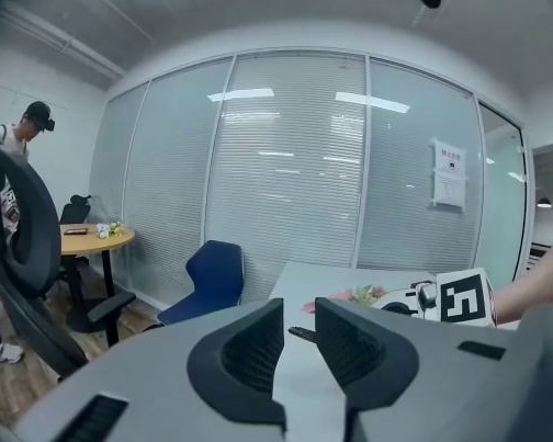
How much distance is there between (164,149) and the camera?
128.0cm

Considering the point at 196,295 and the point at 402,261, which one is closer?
the point at 402,261

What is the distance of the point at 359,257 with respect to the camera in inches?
39.30

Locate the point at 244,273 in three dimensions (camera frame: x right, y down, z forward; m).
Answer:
(-0.211, 0.335, 1.040)

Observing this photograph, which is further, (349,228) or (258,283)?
(258,283)

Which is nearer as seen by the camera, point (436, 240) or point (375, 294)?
point (375, 294)

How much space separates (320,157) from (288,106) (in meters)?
0.446

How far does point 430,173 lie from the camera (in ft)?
2.774

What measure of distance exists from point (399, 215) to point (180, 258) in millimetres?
1706

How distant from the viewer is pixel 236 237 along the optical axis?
1.164 meters

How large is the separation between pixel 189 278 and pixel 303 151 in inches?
52.27

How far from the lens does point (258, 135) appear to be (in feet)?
3.564

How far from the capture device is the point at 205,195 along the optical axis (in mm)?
1188

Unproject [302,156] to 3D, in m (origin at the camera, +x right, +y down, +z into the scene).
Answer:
(0.161, -0.425, 1.029)

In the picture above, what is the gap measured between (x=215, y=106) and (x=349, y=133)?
41.02 inches

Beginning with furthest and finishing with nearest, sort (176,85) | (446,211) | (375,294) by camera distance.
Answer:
(176,85) → (446,211) → (375,294)

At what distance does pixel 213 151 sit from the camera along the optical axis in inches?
45.96

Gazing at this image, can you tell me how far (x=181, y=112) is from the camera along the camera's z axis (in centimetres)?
122.7

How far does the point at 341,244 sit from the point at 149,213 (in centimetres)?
162.6

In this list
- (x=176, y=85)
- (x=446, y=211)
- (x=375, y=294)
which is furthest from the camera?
(x=176, y=85)

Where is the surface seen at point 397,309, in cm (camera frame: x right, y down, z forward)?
(17.1, 13.1, 18.4)

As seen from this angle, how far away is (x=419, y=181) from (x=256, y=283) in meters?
1.369

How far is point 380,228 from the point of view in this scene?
37.73 inches
